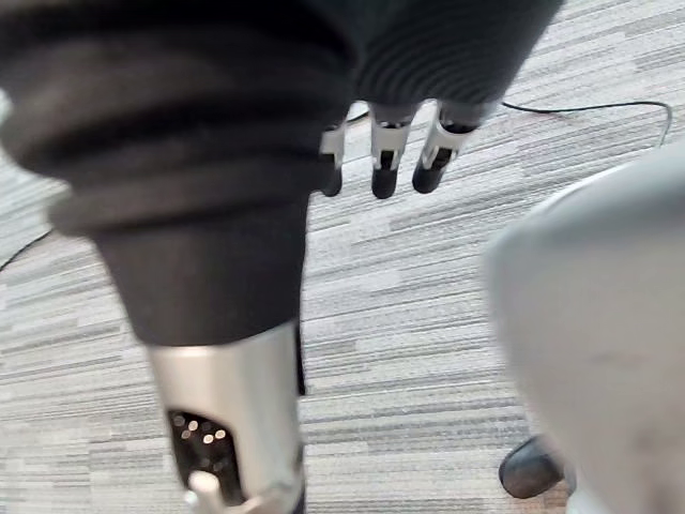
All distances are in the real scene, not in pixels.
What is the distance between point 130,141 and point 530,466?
0.62 metres

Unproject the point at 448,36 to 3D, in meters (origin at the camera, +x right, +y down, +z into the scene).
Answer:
(0.025, -0.050, 0.069)

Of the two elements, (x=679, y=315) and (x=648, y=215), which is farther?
(x=679, y=315)

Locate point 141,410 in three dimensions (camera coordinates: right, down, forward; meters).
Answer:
(-0.450, 0.333, 0.754)

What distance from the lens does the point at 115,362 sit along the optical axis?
80.5cm

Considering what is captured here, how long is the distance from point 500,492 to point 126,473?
0.78 metres

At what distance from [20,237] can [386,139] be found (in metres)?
1.33

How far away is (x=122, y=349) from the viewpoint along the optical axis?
80.4cm

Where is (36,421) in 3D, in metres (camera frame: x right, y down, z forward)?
(-0.803, 0.413, 0.857)

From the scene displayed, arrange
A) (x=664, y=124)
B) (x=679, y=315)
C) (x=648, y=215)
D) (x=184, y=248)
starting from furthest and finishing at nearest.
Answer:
(x=664, y=124), (x=679, y=315), (x=648, y=215), (x=184, y=248)

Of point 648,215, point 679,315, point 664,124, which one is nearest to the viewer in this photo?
point 648,215

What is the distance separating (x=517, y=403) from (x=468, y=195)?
0.38m

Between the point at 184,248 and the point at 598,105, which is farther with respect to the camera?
the point at 598,105

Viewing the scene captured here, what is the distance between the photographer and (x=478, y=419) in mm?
539

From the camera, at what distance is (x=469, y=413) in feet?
1.79

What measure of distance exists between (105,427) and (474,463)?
0.83 metres

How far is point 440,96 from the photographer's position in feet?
0.31

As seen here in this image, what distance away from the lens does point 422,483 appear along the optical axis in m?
0.55

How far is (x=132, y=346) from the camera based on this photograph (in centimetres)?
79.7

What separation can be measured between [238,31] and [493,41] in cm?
6.1

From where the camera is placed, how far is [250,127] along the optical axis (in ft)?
0.15

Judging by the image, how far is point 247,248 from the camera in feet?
0.17

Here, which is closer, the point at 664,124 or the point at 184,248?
the point at 184,248
